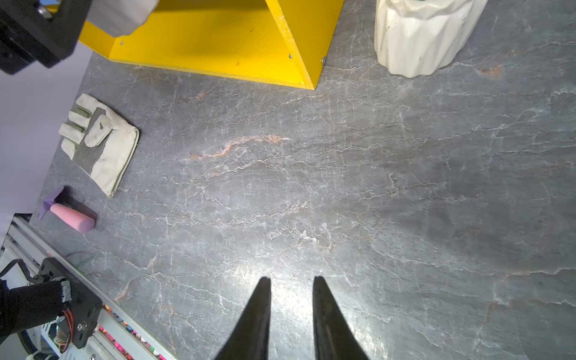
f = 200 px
Robot, how far up or down in your own frame do you need to shift to line up with the white pot @ (423, 30)? 114 millimetres up.
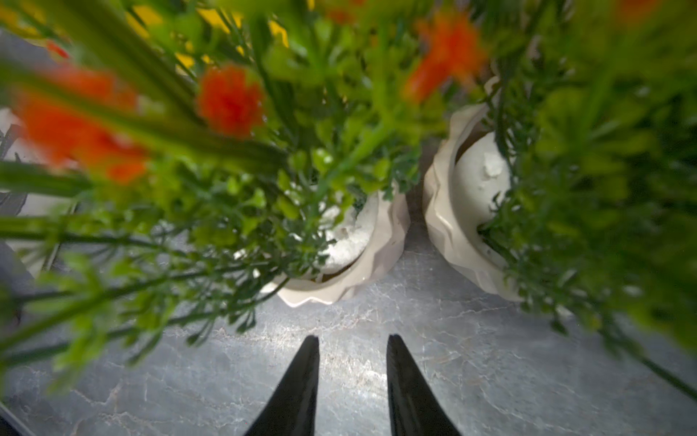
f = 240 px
Robot, how far up or down in your own frame do you need to shift to line up with the white pot @ (376, 261)? 24 millimetres up.
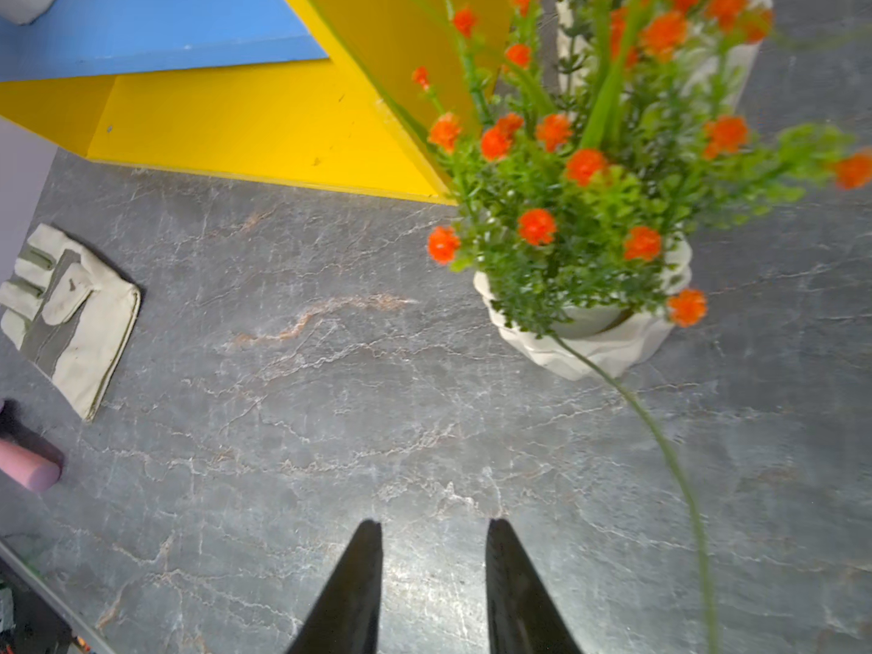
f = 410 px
Robot, how far up or down in your own frame do you need to shift to line up with the white pot @ (623, 344)? 9 millimetres up.
